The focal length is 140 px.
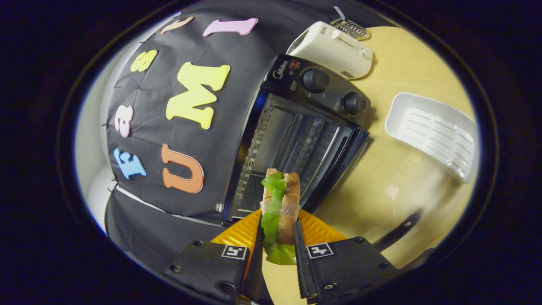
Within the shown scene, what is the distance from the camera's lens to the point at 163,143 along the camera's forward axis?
55.3cm

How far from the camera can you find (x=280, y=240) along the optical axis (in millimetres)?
91

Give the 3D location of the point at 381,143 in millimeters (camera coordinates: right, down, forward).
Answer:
(173, -22, 162)

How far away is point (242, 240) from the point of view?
0.074 meters

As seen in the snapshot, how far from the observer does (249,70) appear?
0.466m

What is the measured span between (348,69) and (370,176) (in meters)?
0.263

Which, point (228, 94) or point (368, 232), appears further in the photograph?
point (228, 94)

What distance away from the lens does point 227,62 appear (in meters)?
0.439

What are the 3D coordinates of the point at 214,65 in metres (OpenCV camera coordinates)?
(-0.266, -0.469, 0.450)

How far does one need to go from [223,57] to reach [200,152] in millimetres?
540

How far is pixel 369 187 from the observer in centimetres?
16.6

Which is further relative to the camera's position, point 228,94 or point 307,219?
point 228,94

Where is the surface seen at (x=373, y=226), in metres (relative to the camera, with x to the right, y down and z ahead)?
(0.151, 0.121, 0.129)

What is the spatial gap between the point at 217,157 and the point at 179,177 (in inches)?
11.76

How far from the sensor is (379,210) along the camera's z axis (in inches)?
5.29

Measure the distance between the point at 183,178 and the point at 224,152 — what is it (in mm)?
326

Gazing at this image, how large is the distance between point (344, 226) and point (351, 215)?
0.091ft

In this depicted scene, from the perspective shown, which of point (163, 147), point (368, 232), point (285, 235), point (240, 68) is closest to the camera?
point (285, 235)

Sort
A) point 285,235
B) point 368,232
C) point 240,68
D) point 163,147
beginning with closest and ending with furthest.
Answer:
point 285,235
point 368,232
point 240,68
point 163,147

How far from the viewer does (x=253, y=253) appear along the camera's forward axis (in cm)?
6.0

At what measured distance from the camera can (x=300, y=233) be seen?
8.2 centimetres

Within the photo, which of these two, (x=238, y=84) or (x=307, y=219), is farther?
(x=238, y=84)
